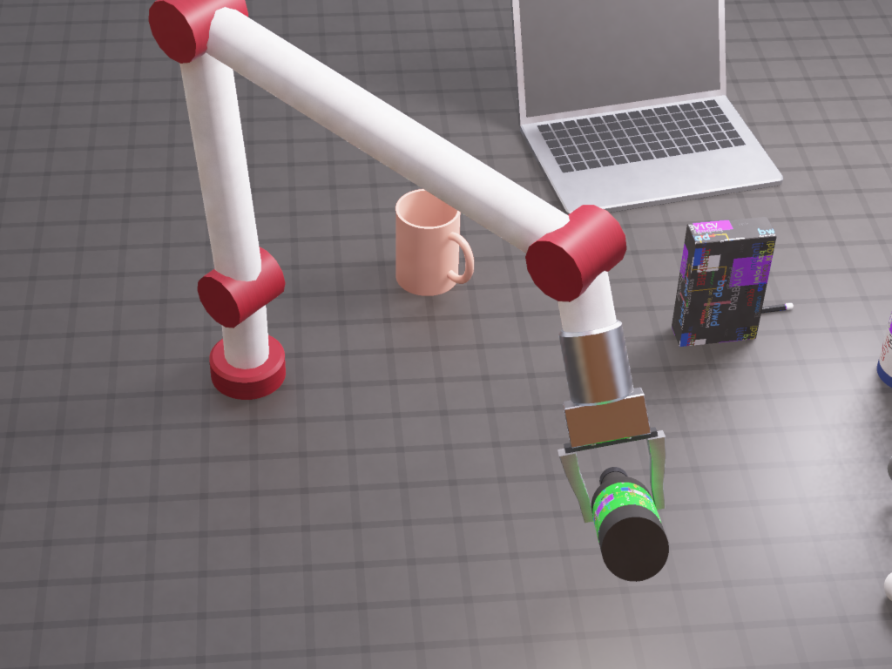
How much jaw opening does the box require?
Around 0.3 feet.
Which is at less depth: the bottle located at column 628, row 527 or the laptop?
The bottle.
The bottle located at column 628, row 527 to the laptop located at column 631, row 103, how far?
Around 3.2 feet.
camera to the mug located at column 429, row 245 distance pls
Around 6.4 feet.
